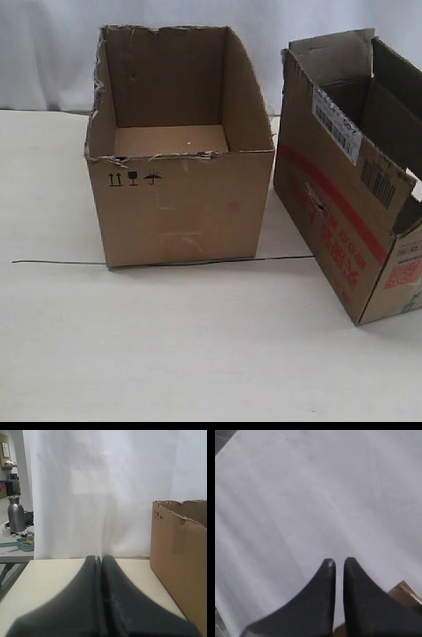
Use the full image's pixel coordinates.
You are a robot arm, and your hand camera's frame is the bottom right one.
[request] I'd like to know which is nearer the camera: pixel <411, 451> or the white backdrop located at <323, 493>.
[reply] pixel <411, 451>
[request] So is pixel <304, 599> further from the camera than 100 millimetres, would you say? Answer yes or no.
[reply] no
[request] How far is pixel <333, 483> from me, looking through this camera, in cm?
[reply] 69.5 centimetres
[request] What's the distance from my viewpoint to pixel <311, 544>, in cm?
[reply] 74.8 centimetres
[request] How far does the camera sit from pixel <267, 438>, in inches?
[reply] 29.7 inches
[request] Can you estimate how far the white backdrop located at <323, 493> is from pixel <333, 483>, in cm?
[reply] 4.4 centimetres
